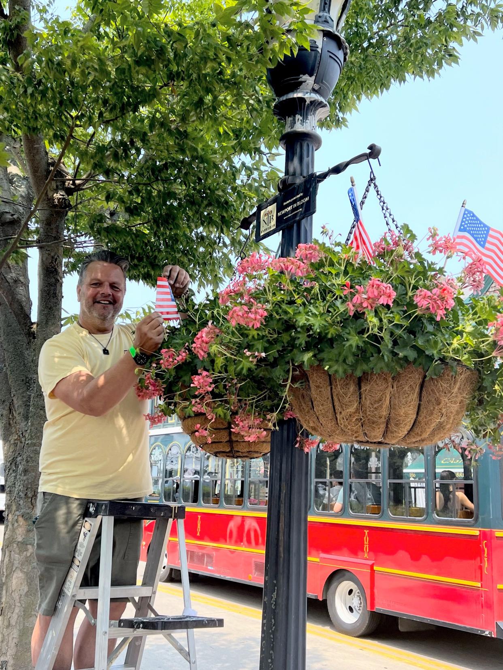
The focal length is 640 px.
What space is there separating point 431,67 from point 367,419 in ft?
17.8

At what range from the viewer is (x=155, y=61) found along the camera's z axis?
394 centimetres

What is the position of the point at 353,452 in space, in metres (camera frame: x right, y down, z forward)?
(1.41, 1.63, 8.86)

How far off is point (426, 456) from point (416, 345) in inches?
250

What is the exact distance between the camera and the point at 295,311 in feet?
6.68

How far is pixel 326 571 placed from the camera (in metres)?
8.80

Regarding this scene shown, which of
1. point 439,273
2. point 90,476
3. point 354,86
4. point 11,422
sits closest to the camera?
point 439,273

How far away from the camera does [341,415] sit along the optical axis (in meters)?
2.08

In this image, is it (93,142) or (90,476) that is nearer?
(90,476)

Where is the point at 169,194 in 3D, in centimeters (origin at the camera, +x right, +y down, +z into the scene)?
(-68, -116, 528)

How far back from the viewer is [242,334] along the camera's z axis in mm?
2145

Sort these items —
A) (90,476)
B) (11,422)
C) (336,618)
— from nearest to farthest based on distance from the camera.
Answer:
(90,476) < (11,422) < (336,618)

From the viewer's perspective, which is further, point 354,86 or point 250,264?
point 354,86

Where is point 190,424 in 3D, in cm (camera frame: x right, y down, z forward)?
(-24, 36, 255)

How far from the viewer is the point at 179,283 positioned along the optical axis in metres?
2.90

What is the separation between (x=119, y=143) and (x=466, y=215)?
2.83 m

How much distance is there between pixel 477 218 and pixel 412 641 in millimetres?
5877

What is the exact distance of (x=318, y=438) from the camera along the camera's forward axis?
263 cm

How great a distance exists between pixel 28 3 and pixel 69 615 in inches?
175

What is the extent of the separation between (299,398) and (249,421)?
24 cm

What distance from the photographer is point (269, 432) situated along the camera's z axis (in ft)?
8.96

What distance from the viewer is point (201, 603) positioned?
33.7ft

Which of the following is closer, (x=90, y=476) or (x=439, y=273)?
(x=439, y=273)
